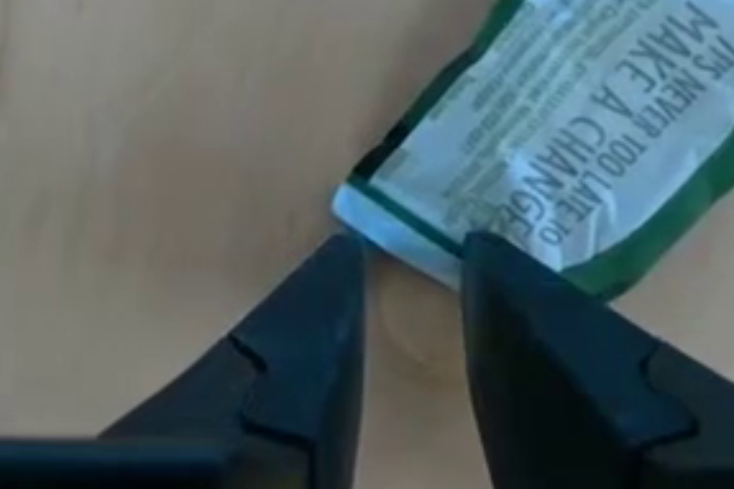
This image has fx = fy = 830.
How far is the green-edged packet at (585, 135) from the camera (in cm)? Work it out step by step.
True span ≈ 3.7 cm
Edges: (473, 43), (693, 224)
Span in pixels = √((693 − 473)² + (224 − 43)²) = 285 px
Depth = focal length × true span ÷ span in pixels = 830 × 3.7 ÷ 285 = 10.8 cm
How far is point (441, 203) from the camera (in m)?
0.10
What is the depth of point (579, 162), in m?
0.10
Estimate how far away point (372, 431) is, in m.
0.11
